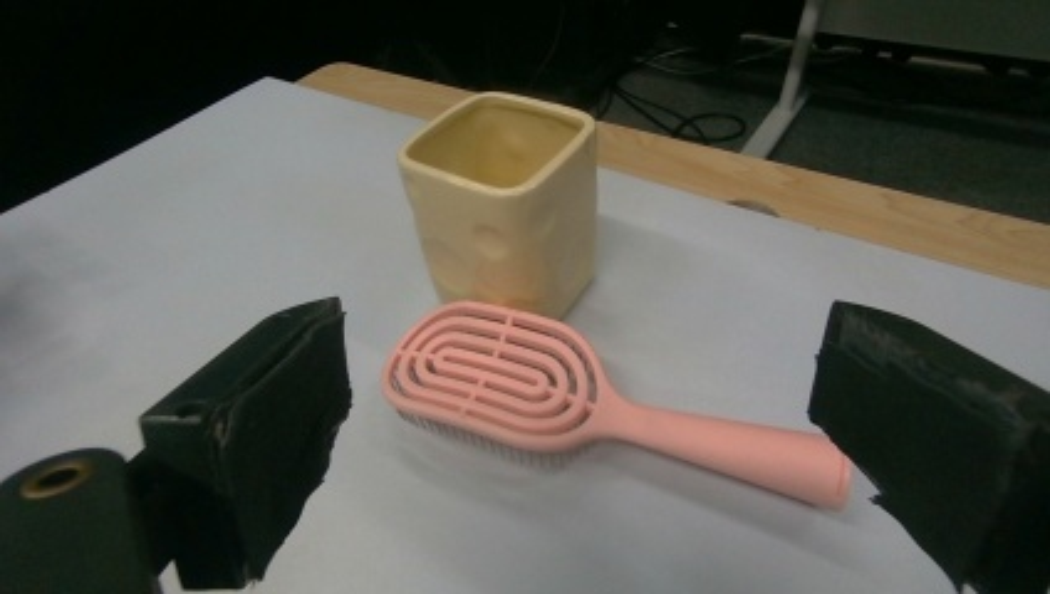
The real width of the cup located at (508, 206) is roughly ten centimetres.
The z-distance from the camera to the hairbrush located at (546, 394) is twenty-six centimetres.
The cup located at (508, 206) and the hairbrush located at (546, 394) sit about nine centimetres from each other.
